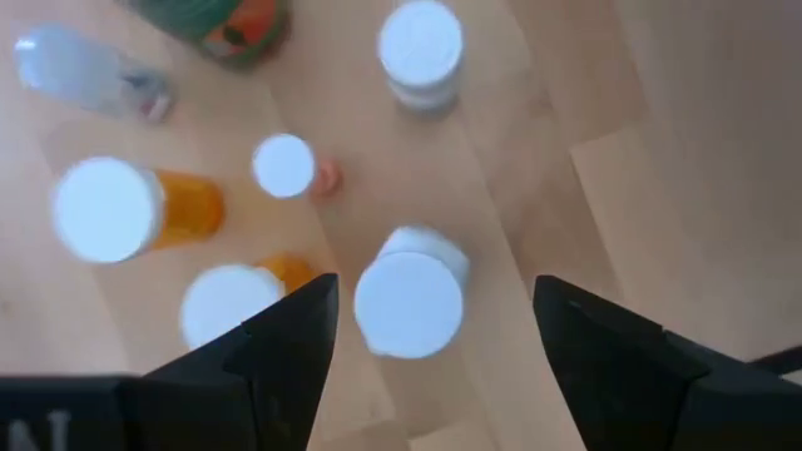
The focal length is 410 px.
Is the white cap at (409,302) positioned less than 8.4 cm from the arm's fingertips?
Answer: yes
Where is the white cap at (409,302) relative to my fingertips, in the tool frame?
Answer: 0.8 cm left; 2.0 cm down; 3.0 cm forward
